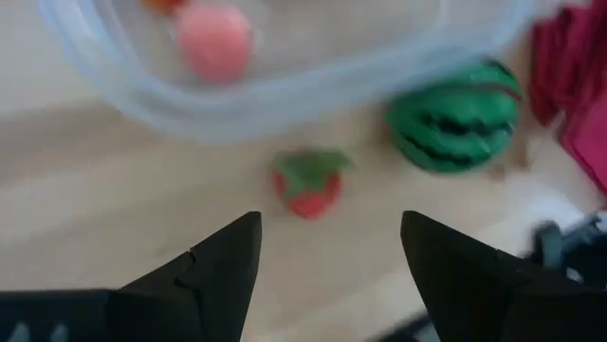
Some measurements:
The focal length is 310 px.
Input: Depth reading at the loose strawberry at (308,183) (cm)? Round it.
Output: 14 centimetres
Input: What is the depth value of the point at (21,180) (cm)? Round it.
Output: 12 centimetres
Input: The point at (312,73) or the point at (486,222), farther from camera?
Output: the point at (486,222)
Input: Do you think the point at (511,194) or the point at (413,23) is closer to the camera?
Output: the point at (413,23)
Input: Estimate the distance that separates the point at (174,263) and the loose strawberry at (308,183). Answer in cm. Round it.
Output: 8 centimetres
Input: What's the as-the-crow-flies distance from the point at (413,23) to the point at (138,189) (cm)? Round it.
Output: 17 centimetres
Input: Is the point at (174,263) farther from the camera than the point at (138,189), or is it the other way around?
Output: the point at (138,189)
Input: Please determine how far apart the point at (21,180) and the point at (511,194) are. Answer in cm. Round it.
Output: 30 centimetres
